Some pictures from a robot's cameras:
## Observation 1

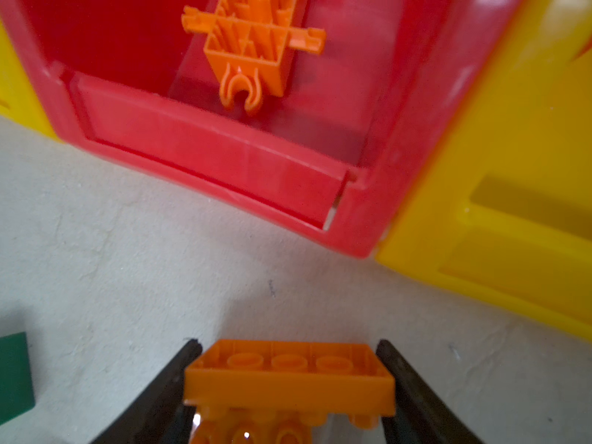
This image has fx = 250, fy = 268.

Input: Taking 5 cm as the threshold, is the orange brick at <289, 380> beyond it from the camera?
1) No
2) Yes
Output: 2)
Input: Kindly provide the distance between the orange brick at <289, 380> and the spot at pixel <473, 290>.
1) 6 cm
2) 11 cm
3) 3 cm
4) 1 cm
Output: 1)
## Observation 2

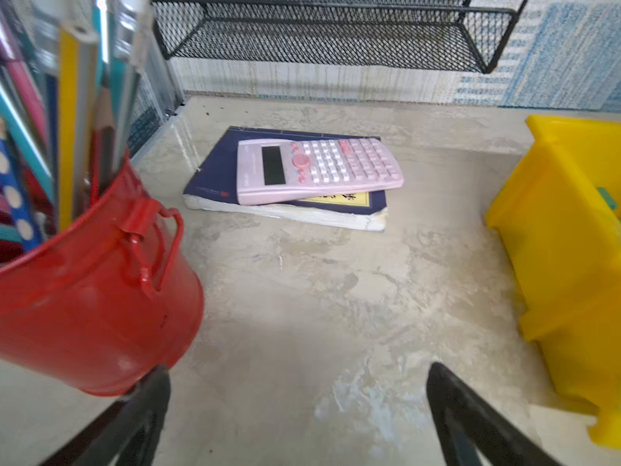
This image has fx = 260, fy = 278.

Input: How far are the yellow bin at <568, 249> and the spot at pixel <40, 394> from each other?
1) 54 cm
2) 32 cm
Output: 2)
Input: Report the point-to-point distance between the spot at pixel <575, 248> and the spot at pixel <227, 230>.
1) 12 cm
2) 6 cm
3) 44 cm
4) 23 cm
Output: 4)
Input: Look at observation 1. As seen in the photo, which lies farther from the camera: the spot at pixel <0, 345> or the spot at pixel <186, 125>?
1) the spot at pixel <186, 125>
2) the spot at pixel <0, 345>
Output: 2)
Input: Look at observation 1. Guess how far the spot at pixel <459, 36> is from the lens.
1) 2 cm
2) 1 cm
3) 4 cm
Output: 3)
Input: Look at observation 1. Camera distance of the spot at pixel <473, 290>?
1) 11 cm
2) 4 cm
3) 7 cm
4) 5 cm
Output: 3)
